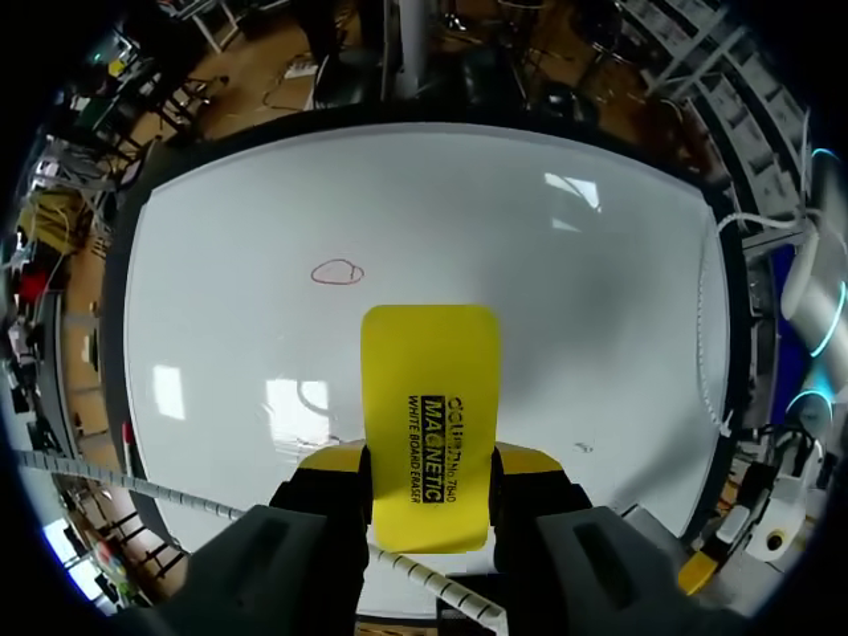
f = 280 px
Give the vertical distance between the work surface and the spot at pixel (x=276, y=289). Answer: Around 0.000 m.
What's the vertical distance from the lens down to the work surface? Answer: Around 0.224 m.
